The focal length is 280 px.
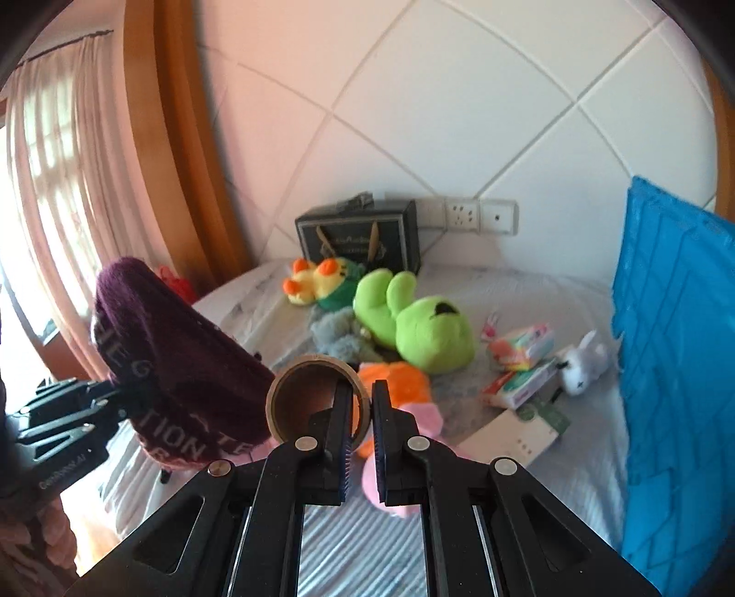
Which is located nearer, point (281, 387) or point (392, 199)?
point (281, 387)

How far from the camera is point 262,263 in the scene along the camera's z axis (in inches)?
38.89

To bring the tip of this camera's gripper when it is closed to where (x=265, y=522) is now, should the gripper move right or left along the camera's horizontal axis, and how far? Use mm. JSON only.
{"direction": "left", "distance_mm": 22}

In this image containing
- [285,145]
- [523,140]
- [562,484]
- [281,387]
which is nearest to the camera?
[281,387]

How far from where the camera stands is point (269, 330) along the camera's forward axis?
579 mm

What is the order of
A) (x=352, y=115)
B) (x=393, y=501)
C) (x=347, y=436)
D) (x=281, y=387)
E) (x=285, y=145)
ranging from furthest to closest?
1. (x=285, y=145)
2. (x=352, y=115)
3. (x=281, y=387)
4. (x=347, y=436)
5. (x=393, y=501)

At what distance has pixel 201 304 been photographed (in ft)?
2.466

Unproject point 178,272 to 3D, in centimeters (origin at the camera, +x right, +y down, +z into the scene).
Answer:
(-74.7, -17.1, 96.7)

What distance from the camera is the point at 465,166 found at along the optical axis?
0.535m

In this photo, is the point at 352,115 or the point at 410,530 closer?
the point at 410,530

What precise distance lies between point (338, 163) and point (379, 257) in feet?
0.931

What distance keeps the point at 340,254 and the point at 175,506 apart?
2.084 feet

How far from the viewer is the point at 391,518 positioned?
0.253m

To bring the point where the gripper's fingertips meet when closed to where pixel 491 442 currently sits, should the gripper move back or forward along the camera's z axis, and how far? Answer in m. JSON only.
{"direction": "forward", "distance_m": 0.153}

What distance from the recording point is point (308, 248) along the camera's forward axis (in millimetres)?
676

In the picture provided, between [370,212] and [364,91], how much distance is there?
316 millimetres

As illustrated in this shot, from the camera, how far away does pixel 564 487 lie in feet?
0.725

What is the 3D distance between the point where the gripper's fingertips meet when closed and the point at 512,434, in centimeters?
25.8

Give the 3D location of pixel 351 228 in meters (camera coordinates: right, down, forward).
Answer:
(-0.023, -0.190, 0.605)

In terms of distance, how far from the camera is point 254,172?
77.4 centimetres

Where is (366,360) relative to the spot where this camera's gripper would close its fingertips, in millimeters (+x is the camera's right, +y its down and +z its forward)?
(5, 31, 277)

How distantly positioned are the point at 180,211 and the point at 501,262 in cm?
101.8

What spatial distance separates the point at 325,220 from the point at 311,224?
0.040 meters

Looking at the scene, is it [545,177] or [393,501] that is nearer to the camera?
[393,501]

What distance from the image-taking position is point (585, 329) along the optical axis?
41.0cm

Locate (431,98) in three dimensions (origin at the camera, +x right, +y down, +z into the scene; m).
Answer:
(0.150, -0.469, 0.473)

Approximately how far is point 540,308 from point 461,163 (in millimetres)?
352
